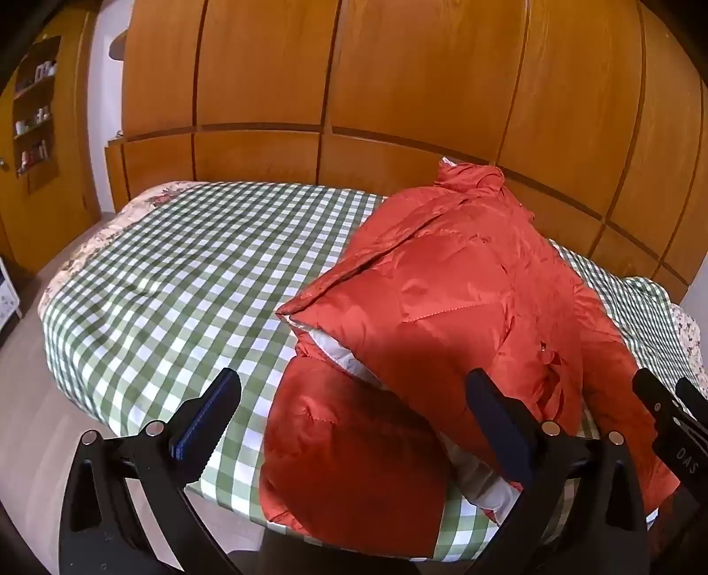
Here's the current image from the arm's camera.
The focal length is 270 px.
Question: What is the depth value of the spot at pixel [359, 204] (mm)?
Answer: about 528mm

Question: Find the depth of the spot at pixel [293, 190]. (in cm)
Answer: about 54.0cm

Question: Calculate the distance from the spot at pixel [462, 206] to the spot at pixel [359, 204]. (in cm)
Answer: about 28.3cm

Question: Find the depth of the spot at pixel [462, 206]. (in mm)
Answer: about 281mm

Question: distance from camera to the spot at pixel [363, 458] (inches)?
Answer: about 5.4in

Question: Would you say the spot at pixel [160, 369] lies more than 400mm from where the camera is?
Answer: no

